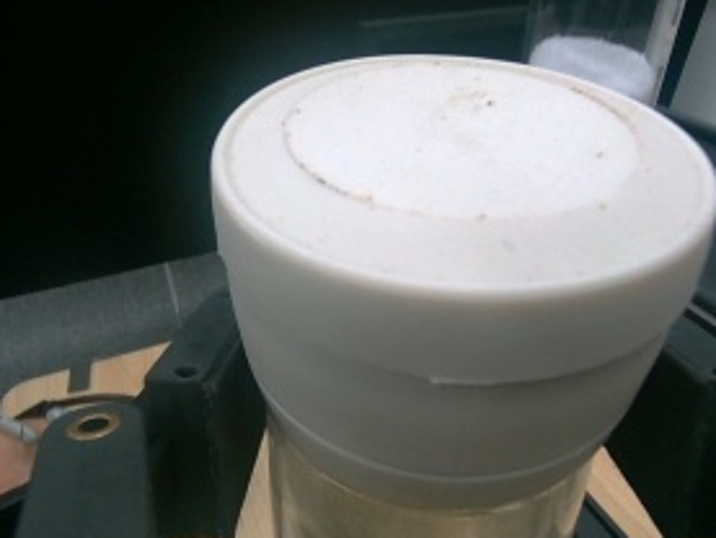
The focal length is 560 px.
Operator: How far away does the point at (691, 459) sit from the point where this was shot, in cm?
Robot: 8 centimeters
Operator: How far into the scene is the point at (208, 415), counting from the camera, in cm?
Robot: 8 centimeters
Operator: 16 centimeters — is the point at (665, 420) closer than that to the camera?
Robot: yes
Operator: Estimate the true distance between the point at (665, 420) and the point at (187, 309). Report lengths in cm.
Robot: 164 centimeters
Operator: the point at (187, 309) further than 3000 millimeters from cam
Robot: no
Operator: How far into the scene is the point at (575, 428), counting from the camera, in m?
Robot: 0.06 meters
